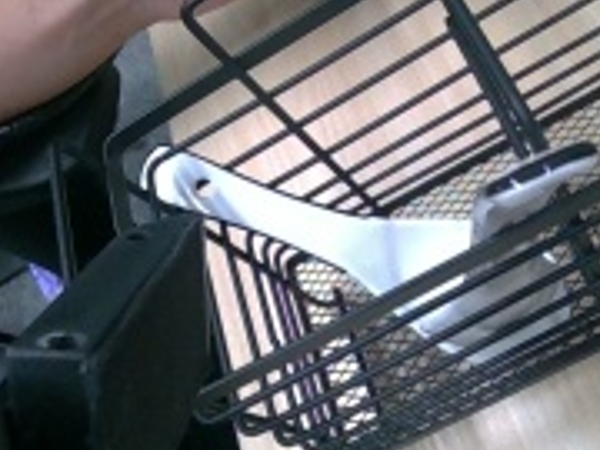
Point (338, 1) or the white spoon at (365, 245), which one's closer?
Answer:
point (338, 1)
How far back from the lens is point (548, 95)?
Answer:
approx. 11.0 inches
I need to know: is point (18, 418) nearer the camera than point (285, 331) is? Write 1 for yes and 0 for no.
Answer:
1
